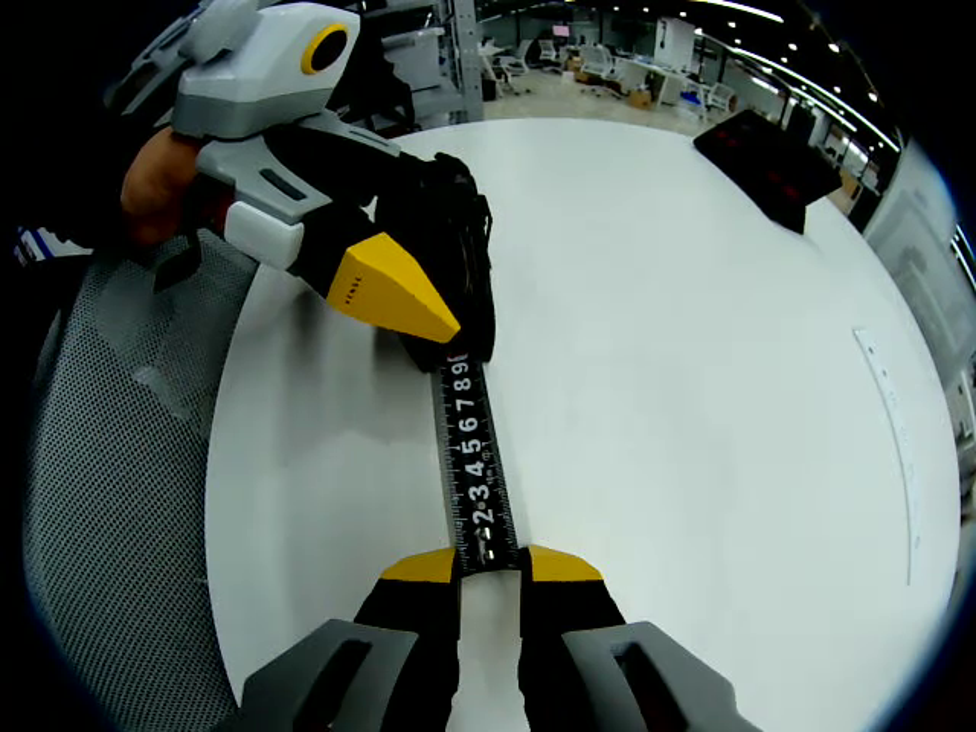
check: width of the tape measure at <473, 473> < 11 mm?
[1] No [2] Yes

1

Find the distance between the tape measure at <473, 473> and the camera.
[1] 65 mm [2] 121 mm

2

